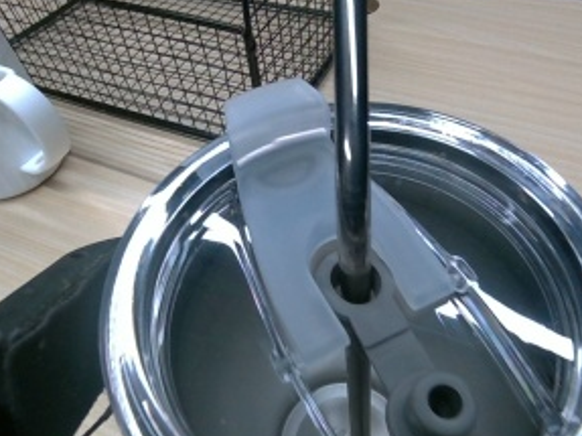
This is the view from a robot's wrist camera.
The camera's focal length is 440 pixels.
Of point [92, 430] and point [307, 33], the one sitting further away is point [307, 33].
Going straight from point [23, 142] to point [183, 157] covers 10.3 centimeters.
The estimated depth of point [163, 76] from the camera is 40.1 centimeters.
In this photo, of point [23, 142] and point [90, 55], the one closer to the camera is point [23, 142].
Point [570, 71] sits 36.6 centimeters from the camera.
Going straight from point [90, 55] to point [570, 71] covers 44.0 centimeters.
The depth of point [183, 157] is 33.6 centimeters.
